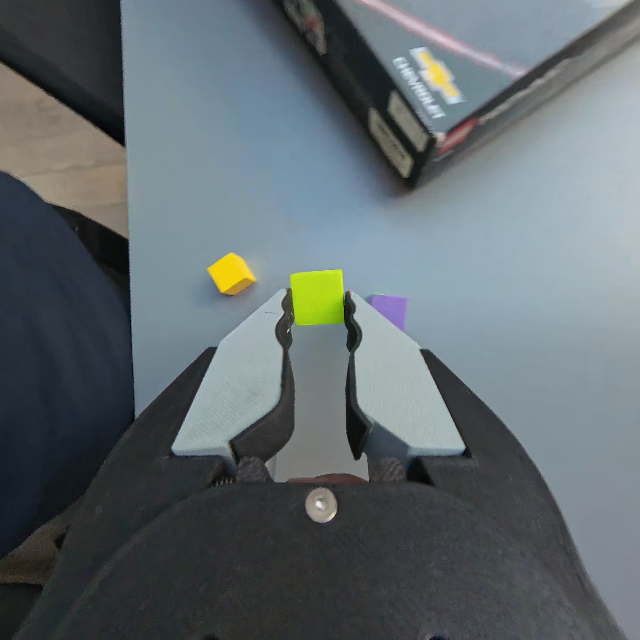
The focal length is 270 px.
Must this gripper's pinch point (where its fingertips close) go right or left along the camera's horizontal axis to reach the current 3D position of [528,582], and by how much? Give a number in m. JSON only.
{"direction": "right", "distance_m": 0.032}

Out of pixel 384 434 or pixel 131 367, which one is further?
pixel 131 367

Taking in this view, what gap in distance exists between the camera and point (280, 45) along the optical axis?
0.805 feet

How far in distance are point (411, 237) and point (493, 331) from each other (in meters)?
0.106

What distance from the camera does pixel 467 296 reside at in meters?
0.228

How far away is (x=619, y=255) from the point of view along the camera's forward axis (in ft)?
0.700

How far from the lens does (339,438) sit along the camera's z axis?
0.800ft

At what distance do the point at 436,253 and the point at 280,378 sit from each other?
201 mm

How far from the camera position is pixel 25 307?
0.196 meters

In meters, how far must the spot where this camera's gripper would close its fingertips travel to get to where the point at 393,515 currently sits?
0.116

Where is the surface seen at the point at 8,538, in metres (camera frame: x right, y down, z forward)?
(-0.211, 0.148, 0.182)

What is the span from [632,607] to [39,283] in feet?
1.763

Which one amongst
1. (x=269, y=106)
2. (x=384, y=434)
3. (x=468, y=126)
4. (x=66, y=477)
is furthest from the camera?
(x=269, y=106)

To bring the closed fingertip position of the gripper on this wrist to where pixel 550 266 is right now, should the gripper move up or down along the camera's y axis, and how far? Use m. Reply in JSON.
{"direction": "up", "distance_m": 0.030}

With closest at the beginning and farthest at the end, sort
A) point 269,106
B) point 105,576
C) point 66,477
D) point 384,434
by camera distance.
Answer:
point 105,576 < point 384,434 < point 66,477 < point 269,106

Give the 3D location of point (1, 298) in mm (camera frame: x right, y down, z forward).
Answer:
(-219, -15, 185)

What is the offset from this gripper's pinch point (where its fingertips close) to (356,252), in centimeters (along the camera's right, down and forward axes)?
(3.3, -4.6, 8.7)

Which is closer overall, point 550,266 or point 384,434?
point 384,434

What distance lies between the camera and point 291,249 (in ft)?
0.811

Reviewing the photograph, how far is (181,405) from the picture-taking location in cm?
7.3

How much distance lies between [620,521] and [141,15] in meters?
0.621

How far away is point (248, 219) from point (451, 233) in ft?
0.596

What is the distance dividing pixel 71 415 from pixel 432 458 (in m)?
0.267

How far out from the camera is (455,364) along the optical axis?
0.231 metres

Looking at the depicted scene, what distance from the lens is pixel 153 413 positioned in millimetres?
71

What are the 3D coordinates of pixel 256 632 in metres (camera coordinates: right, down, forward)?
(-0.009, 0.043, 0.037)

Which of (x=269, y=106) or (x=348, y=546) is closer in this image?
(x=348, y=546)
